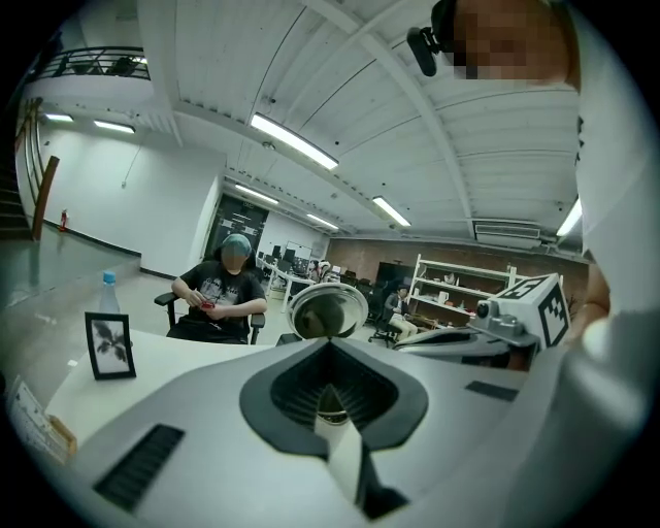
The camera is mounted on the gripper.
Range to pixel (417, 304)? Use a full sentence. -> Measured from the camera, pixel (417, 304) is 3.57 m away.
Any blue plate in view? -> no
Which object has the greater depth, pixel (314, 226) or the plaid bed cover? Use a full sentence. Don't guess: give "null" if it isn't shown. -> null
Give a pixel on a mirrored lid, and its distance along the optical axis in m. Don't guess: give "null" if it isn't shown. -> (328, 308), 0.24 m
nearer the camera? pixel (256, 305) or pixel (406, 249)
Use a full sentence. -> In this photo, of pixel (256, 305) and pixel (406, 249), the one closer to the camera is pixel (256, 305).
